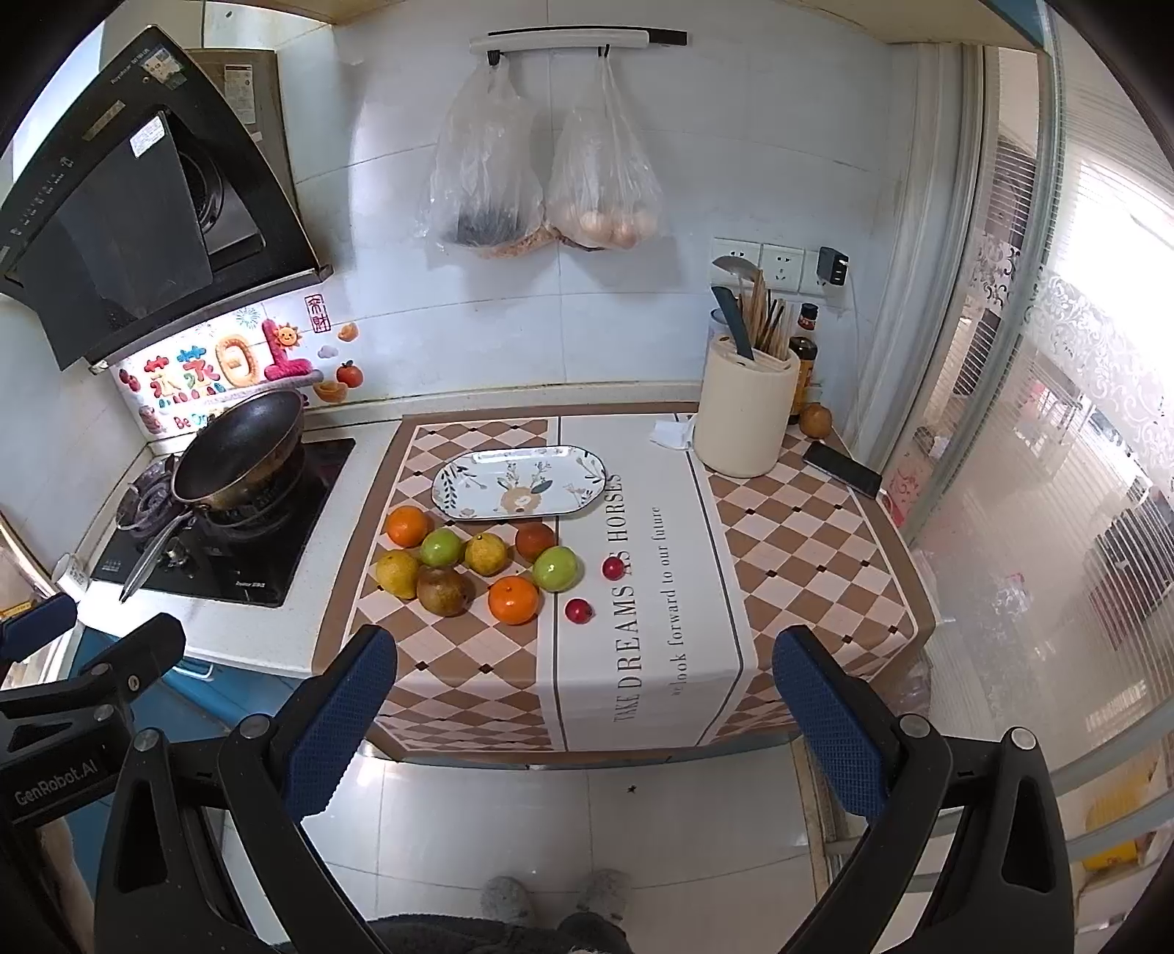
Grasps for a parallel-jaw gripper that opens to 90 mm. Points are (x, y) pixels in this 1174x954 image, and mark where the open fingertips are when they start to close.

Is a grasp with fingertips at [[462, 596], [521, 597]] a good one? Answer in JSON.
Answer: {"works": false, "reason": "finger_hits_object"}

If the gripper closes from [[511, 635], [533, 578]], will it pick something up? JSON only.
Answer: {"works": false, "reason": "blocked"}

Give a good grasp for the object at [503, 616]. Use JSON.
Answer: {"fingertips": [[486, 598], [545, 611]]}

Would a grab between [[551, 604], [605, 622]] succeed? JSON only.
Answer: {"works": true}

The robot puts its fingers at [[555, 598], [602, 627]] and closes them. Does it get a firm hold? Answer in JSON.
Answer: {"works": false, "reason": "blocked"}

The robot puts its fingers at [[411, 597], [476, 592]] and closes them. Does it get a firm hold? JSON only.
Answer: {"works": true}

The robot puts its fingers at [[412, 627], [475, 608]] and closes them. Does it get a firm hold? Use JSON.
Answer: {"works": false, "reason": "slips"}

